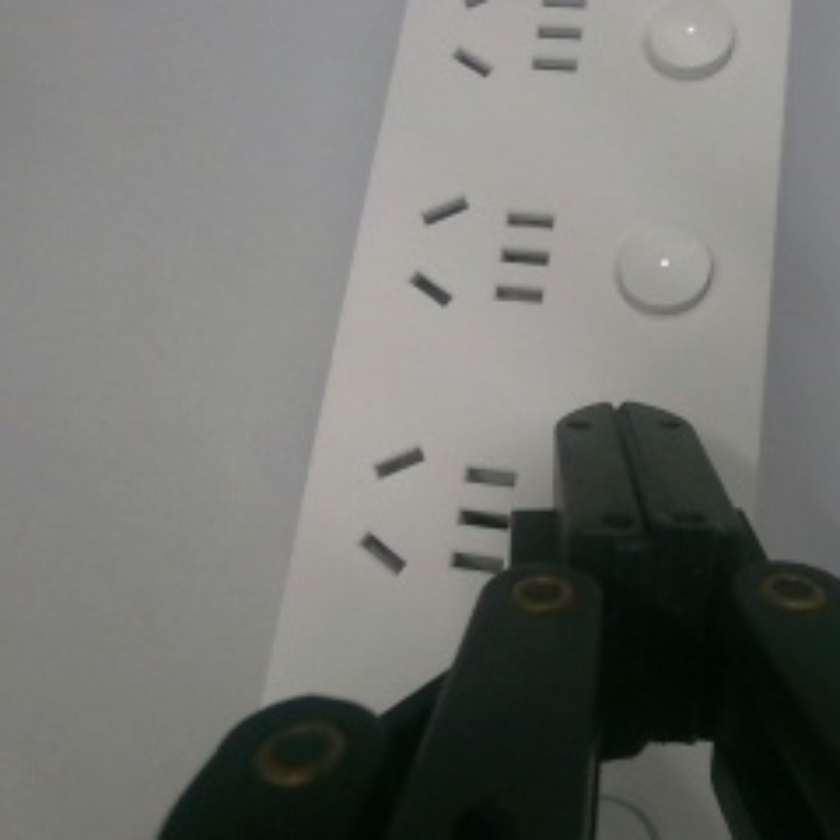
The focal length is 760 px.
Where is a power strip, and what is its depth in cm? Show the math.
Location: (558, 288)
Opposite edges: (344, 313), (760, 396)
Size in pixels = sqrt((760 - 344)**2 + (396 - 313)**2) = 424 px
Actual size ~ 6.6 cm
Depth = focal length * actual size / size in pixels = 760 * 6.6 / 424 = 11.8 cm
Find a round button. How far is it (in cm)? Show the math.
Location: (691, 57)
Opposite edges: (649, 40), (733, 40)
Size in pixels = 733 - 649 = 84 px
Actual size ~ 1.4 cm
Depth = focal length * actual size / size in pixels = 760 * 1.4 / 84 = 12.7 cm
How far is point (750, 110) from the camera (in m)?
0.122
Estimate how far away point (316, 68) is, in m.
0.170
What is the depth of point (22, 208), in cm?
16.8
